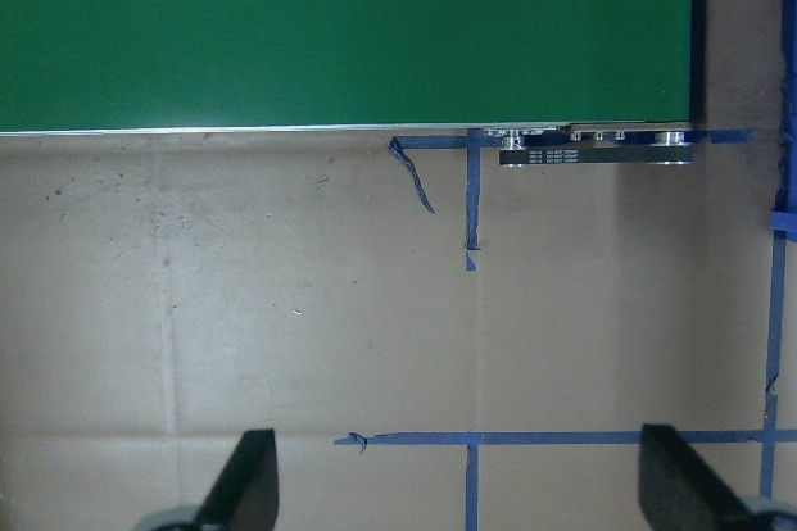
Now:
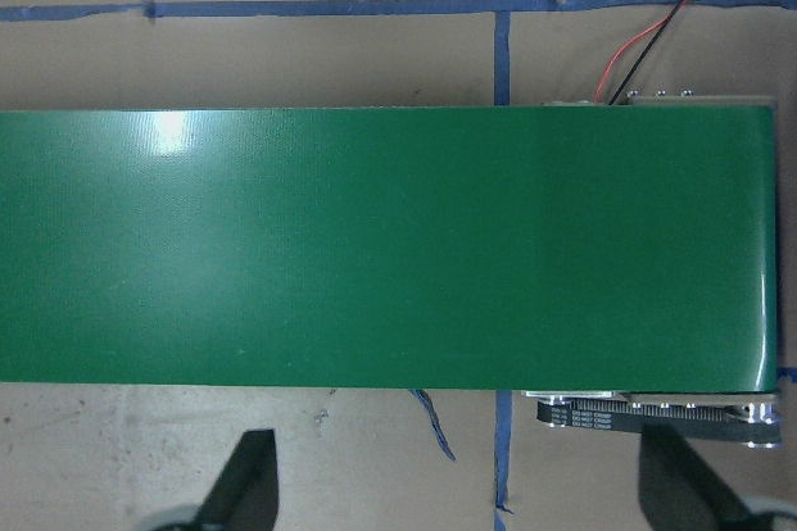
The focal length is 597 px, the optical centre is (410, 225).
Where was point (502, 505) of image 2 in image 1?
[473, 248]
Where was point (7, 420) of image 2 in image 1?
[58, 192]
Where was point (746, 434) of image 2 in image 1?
[663, 155]
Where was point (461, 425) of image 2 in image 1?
[439, 184]
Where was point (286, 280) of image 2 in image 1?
[291, 39]
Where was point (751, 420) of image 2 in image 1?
[667, 143]
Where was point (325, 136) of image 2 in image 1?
out of view
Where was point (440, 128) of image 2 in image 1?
out of view
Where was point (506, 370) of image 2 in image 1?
[472, 108]
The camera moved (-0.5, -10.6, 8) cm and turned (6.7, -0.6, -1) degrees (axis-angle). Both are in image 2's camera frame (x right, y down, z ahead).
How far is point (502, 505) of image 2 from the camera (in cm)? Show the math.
Same point in image 1: (473, 248)
Lens distortion: small
With the camera's turn undone = (473, 248) rotated by (-6.7, 0.6, 1) degrees = (479, 320)
Disparity in y = 320 - 505 = -185 px
Pixels from centre = 320 - 225 = 95 px
Depth = (focal length * move down - pixels from centre * move ahead) / disparity = (597 * (-10.6) - 95 * 8) / (-185) = (-6328.2 - 760) / (-185) = -7088.2 / (-185) = 38.3 cm
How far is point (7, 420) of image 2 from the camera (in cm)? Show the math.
Same point in image 1: (58, 192)
Lens distortion: small
With the camera's turn undone = (58, 192) rotated by (-6.7, 0.6, 1) degrees = (66, 256)
Disparity in y = 256 - 420 = -164 px
Pixels from centre = 256 - 225 = 31 px
Depth = (focal length * move down - pixels from centre * move ahead) / disparity = (597 * (-10.6) - 31 * 8) / (-164) = (-6328.2 - 248) / (-164) = -6576.2 / (-164) = 40.1 cm
